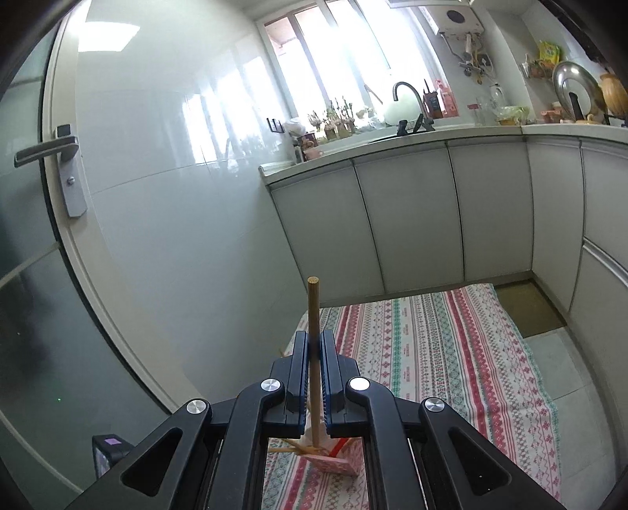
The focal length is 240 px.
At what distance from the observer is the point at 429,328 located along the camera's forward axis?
21.55 inches

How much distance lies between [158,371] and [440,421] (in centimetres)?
44.9

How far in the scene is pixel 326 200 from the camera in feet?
3.36

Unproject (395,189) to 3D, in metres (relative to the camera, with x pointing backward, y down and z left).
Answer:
(-0.920, -0.358, -0.332)

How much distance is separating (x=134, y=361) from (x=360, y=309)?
1.989 feet

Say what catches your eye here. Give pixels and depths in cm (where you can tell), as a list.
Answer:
- sink tap (420, 102): 99.7 cm
- long wooden stick (313, 302): 11.1 cm
- holder (338, 463): 26.3 cm
- brown mat (526, 310)
- handle (47, 151)

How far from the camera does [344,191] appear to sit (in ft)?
3.23

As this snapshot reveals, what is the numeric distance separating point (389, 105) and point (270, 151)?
2.239 ft

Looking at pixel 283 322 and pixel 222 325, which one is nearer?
pixel 222 325

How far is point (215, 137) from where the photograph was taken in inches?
29.28

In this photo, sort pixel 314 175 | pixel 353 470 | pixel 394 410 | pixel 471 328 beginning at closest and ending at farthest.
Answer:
pixel 394 410, pixel 353 470, pixel 471 328, pixel 314 175

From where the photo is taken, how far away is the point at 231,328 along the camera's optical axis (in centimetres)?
73.1

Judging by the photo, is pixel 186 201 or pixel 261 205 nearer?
pixel 186 201

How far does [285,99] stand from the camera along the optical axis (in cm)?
139.4

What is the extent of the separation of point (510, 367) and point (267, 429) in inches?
20.17

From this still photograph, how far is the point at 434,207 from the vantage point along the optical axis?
907 mm

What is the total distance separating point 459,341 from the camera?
470mm

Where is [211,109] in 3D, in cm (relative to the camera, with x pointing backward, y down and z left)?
(-71.8, -64.9, 40.5)
